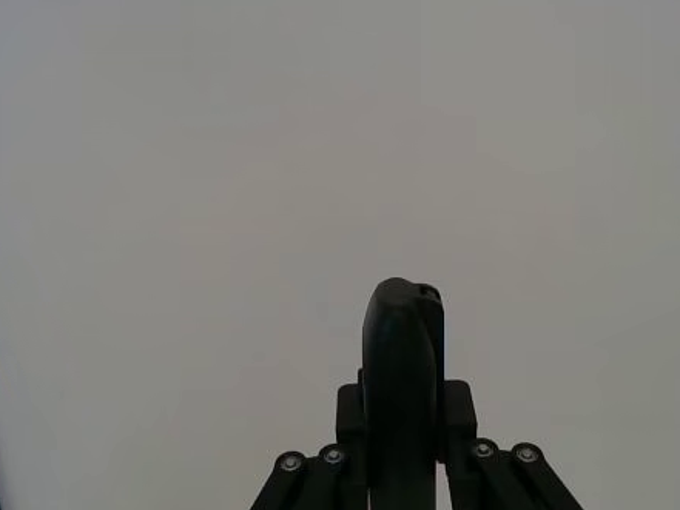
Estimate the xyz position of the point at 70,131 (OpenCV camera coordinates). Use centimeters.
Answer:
(-30.3, -13.9, 70.8)

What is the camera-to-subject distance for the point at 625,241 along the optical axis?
44.3 centimetres

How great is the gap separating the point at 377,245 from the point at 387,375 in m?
0.40

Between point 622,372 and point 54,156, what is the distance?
2.115 ft

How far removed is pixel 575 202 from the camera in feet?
1.51

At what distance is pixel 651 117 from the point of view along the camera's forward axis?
427 mm

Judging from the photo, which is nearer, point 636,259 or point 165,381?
point 636,259

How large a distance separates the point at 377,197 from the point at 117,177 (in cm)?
31.3

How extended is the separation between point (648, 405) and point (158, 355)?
0.51m

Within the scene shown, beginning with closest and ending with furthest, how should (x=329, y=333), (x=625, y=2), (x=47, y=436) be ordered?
1. (x=625, y=2)
2. (x=329, y=333)
3. (x=47, y=436)

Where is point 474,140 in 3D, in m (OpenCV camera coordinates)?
(0.111, -0.094, 0.495)

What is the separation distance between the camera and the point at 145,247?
0.68m

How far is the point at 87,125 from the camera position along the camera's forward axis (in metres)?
0.70

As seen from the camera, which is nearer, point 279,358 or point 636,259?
point 636,259

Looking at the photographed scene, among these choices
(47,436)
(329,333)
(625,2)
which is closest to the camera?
(625,2)

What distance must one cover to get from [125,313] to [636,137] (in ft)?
1.85

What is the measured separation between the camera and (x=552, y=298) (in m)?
0.47

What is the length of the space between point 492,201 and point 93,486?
2.089 ft

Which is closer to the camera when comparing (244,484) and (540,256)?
(540,256)

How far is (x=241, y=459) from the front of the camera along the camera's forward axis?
657 mm

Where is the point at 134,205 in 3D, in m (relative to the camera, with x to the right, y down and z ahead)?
(-0.223, -0.053, 0.680)

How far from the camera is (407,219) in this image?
0.53 metres

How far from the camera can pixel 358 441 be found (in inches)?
6.08
